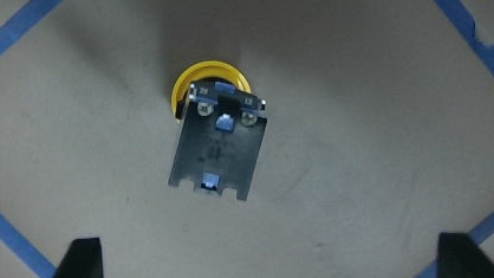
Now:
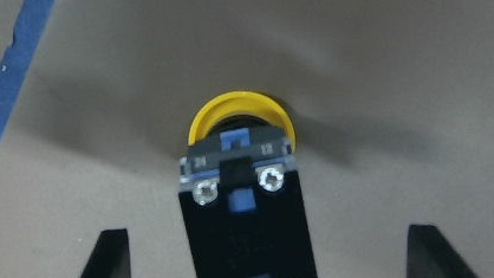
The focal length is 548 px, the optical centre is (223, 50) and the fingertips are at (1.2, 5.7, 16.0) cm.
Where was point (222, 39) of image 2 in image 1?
[232, 23]
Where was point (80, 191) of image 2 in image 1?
[78, 84]
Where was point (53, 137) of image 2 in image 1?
[78, 37]
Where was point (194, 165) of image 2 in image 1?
[199, 91]
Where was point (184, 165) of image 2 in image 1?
[193, 88]
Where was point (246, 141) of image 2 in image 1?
[232, 92]
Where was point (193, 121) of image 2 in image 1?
[185, 70]
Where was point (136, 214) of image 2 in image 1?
[111, 119]
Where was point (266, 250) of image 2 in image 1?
[226, 160]
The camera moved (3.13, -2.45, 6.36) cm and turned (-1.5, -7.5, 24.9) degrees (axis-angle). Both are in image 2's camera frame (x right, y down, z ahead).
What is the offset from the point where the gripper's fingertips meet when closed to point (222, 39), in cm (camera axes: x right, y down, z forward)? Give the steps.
Match in image 1: (232, 23)
Lens distortion: small
With the camera's turn undone = (232, 23) rotated by (1.5, 7.5, -24.9) degrees = (287, -8)
Disparity in x = 287 - 222 = 65 px
Pixels from centre = 287 - 223 = 64 px
Depth = (focal length · move right - pixels from centre · move ahead) / disparity = (548 · 3.13 - 64 · 6.36) / 65 = (1715.24 - 407.04) / 65 = 1308.2 / 65 = 20.1 cm
Right of the camera = (x - centre x) · depth / focal length = (222 - 223) · 20.1 / 548 = 0.0 cm
Down from the camera = (y - centre y) · depth / focal length = (39 - 50) · 20.1 / 548 = -0.4 cm
Offset = (right, down, depth) - fingertips = (0.0, -0.4, 20.1) - (1.2, 5.7, 16.0) = (-1.2, -6.1, 4.1) cm
Would the fingertips close on that exact spot? no
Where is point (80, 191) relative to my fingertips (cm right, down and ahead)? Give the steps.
Match in image 1: (78, 84)
Lens distortion: small
With the camera's turn undone = (78, 84) rotated by (1.5, 7.5, -24.9) degrees = (174, 111)
Disparity in x = 174 - 80 = 94 px
Pixels from centre = 174 - 223 = -49 px
Depth = (focal length · move right - pixels from centre · move ahead) / disparity = (548 · 3.13 - (-49) · 6.36) / 94 = (1715.24 - (-311.64)) / 94 = 2026.88 / 94 = 21.6 cm
Right of the camera = (x - centre x) · depth / focal length = (80 - 223) · 21.6 / 548 = -5.6 cm
Down from the camera = (y - centre y) · depth / focal length = (191 - 50) · 21.6 / 548 = 5.6 cm
Offset = (right, down, depth) - fingertips = (-5.6, 5.6, 21.6) - (1.2, 5.7, 16.0) = (-6.8, -0.1, 5.6) cm
Would the fingertips close on that exact spot? no
